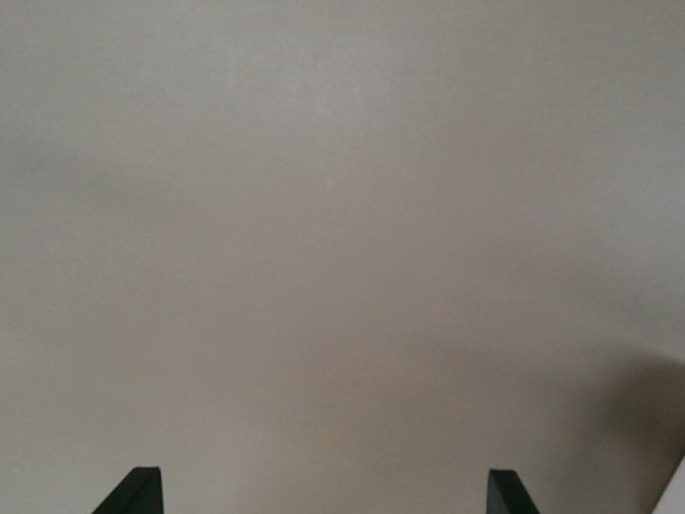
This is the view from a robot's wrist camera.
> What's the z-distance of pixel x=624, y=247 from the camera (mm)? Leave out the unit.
482
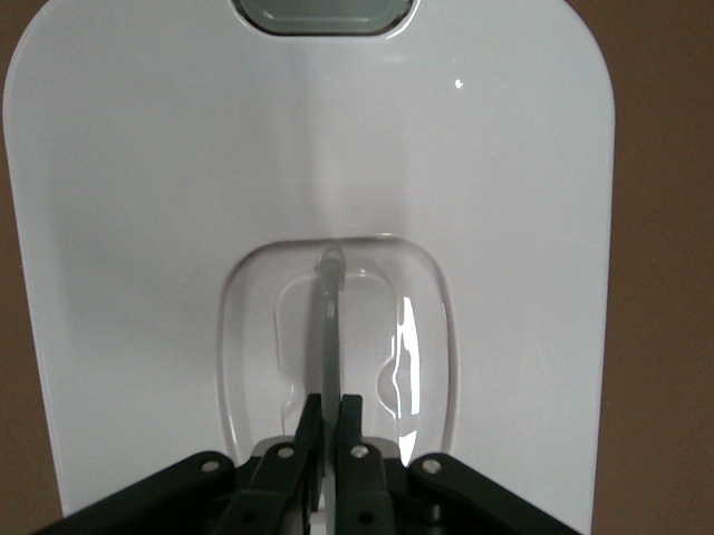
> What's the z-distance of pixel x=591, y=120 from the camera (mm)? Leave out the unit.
165
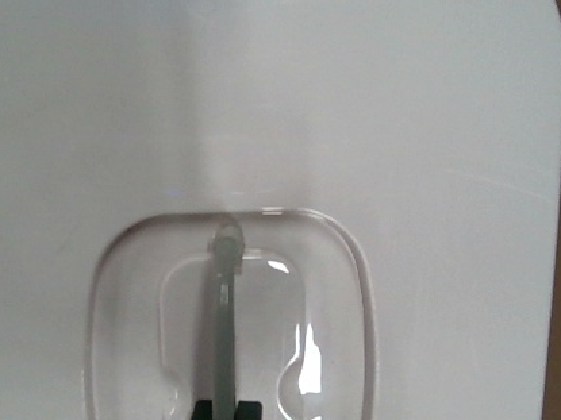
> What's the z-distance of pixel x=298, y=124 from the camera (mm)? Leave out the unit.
174
